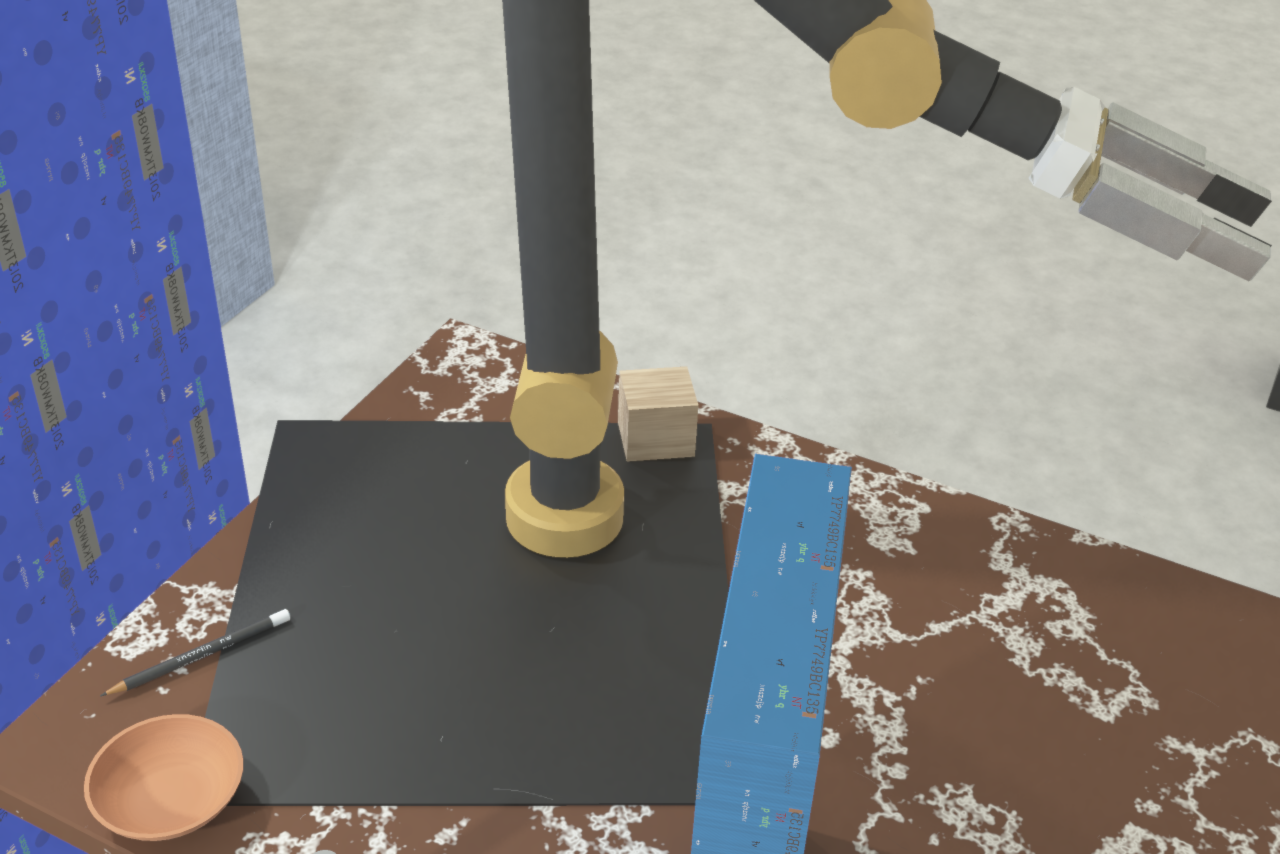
[request] How far from the camera would you say the pen seen at column 200, row 652 is?
A. 3.6 ft B. 2.0 ft C. 12.3 ft D. 6.7 ft
[reply] A
[request] Is the distance from the camera to the spot at column 1015, row 135 smaller than the distance from the camera to the box seen at column 773, row 662?
A. Yes B. No
[reply] B
[request] The block seen at column 657, row 413 is how far from the bowl seen at column 163, row 777?
A. 3.8 ft B. 1.0 ft C. 1.6 ft D. 2.4 ft
[reply] C
[request] For this image, determine the depth of the spot at column 64, row 477.
A. 8.9 ft B. 4.9 ft C. 2.7 ft D. 1.5 ft
[reply] B
[request] i need the depth for the bowl seen at column 163, row 777
A. 2.0 ft B. 1.2 ft C. 3.4 ft
[reply] C
[request] Compute the depth of the block seen at column 657, row 413 in camera coordinates.
A. 11.2 ft B. 4.2 ft C. 2.5 ft D. 6.8 ft
[reply] B
[request] The spot at column 988, row 505 is how far from the camera?
A. 4.2 ft B. 8.1 ft
[reply] A
[request] Now find how far the box seen at column 773, row 662 is from the pen seen at column 200, row 652.
A. 1.8 ft B. 1.0 ft
[reply] A
